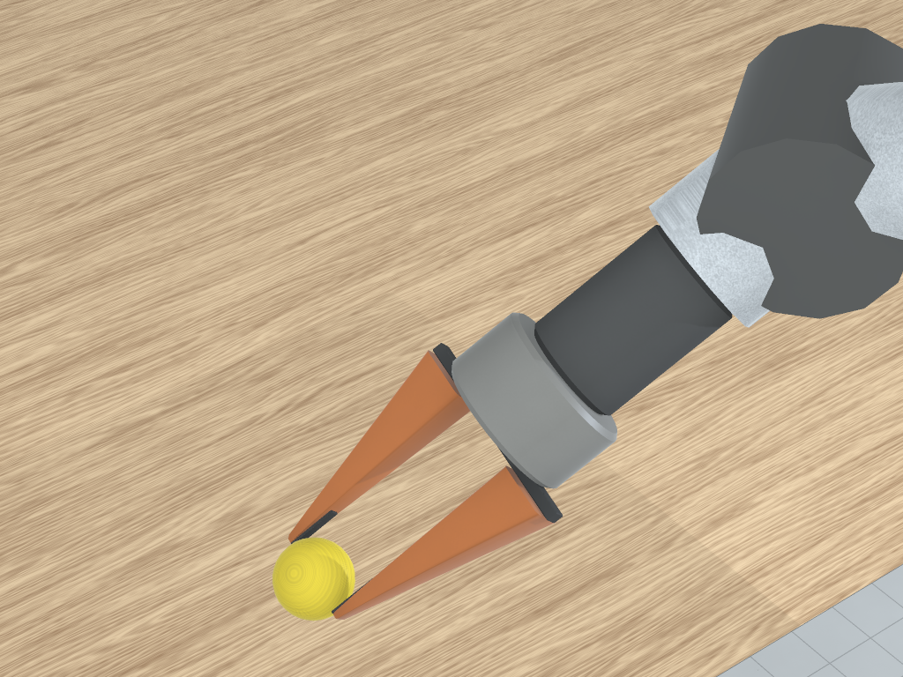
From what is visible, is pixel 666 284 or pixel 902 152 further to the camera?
pixel 666 284

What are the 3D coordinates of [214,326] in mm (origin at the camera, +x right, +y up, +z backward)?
(-363, 18, -2989)

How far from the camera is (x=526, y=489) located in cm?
89.7

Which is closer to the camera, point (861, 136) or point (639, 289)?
point (861, 136)

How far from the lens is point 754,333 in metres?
2.909

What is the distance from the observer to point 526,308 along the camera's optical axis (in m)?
2.987

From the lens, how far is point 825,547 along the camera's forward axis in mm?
2543

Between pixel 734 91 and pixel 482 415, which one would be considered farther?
pixel 734 91

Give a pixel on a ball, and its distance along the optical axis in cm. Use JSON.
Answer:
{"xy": [313, 578], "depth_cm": 91.6}

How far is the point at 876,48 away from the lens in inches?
34.57

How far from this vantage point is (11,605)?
253.3 cm

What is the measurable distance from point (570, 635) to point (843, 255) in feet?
5.417

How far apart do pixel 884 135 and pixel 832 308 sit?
88 millimetres

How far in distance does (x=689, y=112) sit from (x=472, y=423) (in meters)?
0.909

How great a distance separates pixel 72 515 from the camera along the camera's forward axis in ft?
8.743

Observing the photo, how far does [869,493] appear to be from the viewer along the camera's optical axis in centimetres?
262.1

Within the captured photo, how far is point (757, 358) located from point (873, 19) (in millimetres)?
1057

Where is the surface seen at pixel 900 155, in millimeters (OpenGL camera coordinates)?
(185, 75, -802)
